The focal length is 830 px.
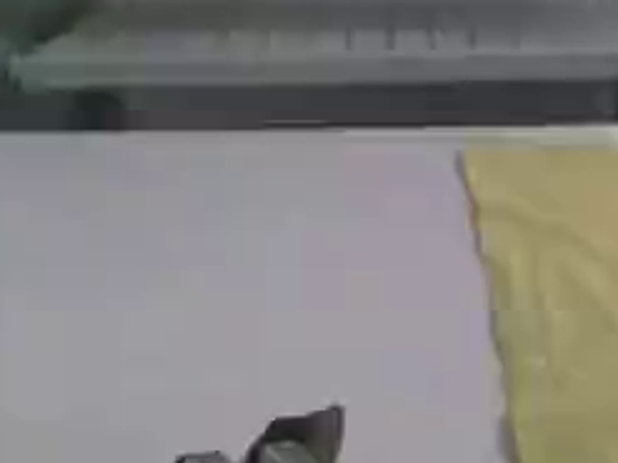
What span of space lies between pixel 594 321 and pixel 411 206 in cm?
15.9

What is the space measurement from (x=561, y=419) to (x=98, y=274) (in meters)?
0.26

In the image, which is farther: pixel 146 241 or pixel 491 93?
pixel 491 93

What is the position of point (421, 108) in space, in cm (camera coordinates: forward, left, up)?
(144.9, -20.2, 21.7)

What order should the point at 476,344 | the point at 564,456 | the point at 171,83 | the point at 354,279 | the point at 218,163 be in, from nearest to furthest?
the point at 564,456, the point at 476,344, the point at 354,279, the point at 218,163, the point at 171,83

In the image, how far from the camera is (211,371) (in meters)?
0.37

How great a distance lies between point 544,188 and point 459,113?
952 mm

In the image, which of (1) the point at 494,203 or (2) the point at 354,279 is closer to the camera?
(2) the point at 354,279

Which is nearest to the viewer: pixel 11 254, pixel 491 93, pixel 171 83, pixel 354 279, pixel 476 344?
pixel 476 344

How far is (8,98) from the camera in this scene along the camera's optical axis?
114.8cm

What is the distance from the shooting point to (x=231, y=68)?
3.610 ft

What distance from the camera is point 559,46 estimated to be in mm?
1091

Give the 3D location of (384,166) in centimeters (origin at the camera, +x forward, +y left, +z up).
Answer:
(56.9, -5.3, 4.5)

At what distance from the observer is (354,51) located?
1109 millimetres

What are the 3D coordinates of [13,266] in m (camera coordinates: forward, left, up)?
(0.474, 0.152, -0.018)

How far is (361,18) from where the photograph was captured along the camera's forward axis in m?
1.27

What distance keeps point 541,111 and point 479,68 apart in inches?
16.25

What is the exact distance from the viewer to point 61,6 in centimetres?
132.0

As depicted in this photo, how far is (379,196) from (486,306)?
146 millimetres

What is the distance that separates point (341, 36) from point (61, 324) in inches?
33.47

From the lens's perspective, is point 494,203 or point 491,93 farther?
point 491,93

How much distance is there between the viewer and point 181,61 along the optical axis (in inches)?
43.63

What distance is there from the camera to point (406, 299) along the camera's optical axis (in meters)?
0.41
